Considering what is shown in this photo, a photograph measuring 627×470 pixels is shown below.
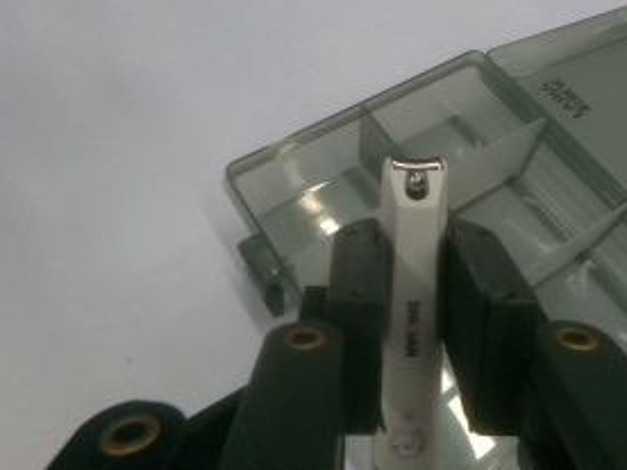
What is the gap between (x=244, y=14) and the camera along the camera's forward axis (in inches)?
11.62

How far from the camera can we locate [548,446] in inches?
2.45

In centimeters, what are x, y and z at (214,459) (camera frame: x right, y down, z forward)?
(-1.2, 2.8, 6.3)

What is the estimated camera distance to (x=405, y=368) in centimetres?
8.7

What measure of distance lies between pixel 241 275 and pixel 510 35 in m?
0.210

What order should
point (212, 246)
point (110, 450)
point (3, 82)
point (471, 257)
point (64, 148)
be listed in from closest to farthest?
point (110, 450)
point (471, 257)
point (212, 246)
point (64, 148)
point (3, 82)

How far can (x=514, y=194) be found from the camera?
22.7cm

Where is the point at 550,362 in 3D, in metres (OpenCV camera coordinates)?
(0.031, 0.016, 0.061)

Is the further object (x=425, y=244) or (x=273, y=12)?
(x=273, y=12)

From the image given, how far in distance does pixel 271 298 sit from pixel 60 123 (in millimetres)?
155

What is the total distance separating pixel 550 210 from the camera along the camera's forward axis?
221 millimetres

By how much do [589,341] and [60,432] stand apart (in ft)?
0.625

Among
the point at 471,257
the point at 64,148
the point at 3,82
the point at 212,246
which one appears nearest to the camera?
the point at 471,257

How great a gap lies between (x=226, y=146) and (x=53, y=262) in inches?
3.61

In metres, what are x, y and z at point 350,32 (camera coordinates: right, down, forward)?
(0.022, -0.118, 0.285)

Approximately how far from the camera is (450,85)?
224 millimetres

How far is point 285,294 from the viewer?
0.184 m

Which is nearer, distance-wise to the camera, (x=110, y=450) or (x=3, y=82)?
(x=110, y=450)

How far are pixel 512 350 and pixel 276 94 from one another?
22.1cm

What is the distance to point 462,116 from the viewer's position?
0.247 m

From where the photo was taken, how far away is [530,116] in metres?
0.208

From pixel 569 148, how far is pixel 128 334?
0.646 feet
